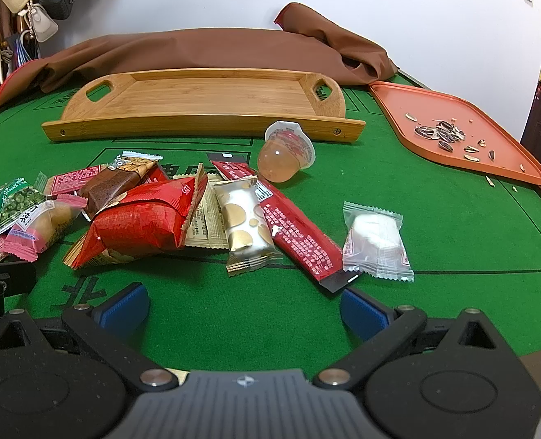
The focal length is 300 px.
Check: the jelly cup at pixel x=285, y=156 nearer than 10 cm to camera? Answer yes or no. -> no
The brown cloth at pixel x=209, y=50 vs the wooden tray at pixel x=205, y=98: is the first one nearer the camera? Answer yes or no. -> no
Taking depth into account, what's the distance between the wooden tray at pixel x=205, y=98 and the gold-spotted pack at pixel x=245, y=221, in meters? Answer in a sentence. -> The vector from the wooden tray at pixel x=205, y=98 to the gold-spotted pack at pixel x=245, y=221 has a length of 0.28 m.
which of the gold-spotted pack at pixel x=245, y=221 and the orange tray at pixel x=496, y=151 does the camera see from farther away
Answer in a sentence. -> Of the gold-spotted pack at pixel x=245, y=221 and the orange tray at pixel x=496, y=151, the one sitting further away is the orange tray.
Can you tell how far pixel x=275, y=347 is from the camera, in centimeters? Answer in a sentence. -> From the lens, pixel x=275, y=347 is about 14 cm away.
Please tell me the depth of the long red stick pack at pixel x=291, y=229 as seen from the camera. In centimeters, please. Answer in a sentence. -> Measured from the camera, the long red stick pack at pixel x=291, y=229 is 19 cm away.
